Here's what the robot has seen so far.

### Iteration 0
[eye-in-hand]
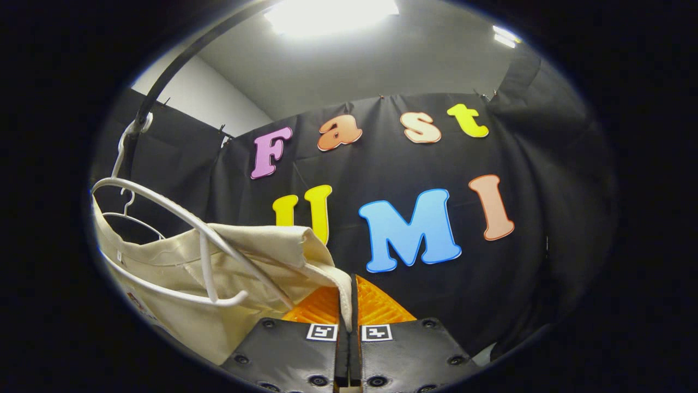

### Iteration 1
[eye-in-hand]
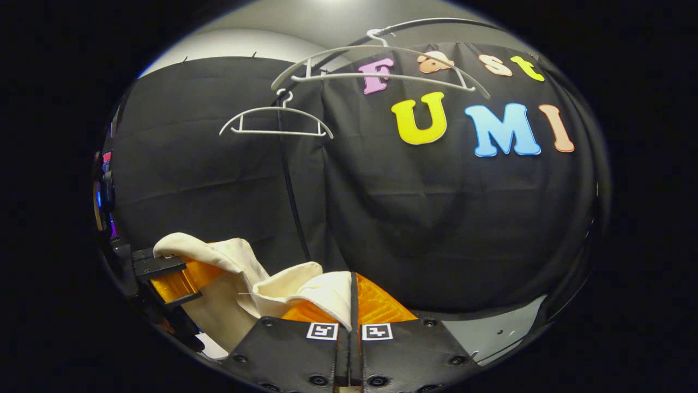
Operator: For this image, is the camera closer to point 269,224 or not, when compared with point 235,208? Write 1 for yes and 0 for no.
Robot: 0
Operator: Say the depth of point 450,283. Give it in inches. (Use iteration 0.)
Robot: 18.0 inches
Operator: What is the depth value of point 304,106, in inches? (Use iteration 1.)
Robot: 39.1 inches
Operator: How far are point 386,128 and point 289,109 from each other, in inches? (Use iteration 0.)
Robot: 98.1 inches
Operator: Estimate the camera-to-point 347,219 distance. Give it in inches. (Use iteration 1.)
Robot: 42.2 inches
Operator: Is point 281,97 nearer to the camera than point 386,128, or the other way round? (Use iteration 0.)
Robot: point 386,128
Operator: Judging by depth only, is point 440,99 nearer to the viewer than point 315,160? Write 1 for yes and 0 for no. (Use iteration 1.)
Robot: 1
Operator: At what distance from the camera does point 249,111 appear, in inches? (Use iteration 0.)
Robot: 81.3 inches
